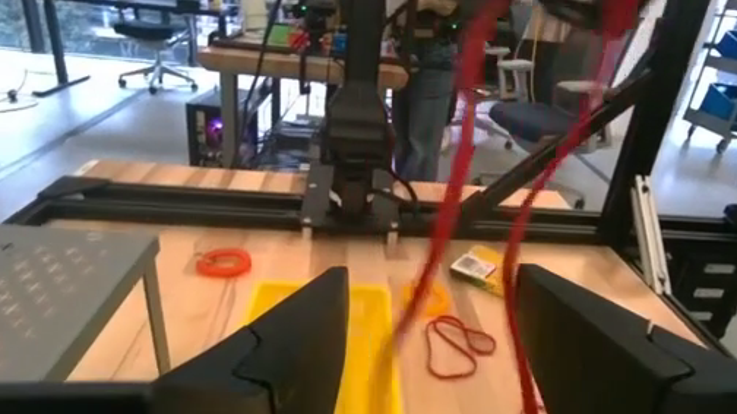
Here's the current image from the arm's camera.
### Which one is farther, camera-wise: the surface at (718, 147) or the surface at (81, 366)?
the surface at (718, 147)

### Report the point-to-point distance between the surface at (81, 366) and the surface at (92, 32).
about 4.78 metres

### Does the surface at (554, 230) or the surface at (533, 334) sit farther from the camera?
the surface at (554, 230)

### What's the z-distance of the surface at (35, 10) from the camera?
about 4.13 metres

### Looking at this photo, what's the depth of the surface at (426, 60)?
about 1.94 metres

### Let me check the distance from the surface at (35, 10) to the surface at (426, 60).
about 3.90 metres

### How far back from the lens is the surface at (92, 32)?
about 4.29 metres

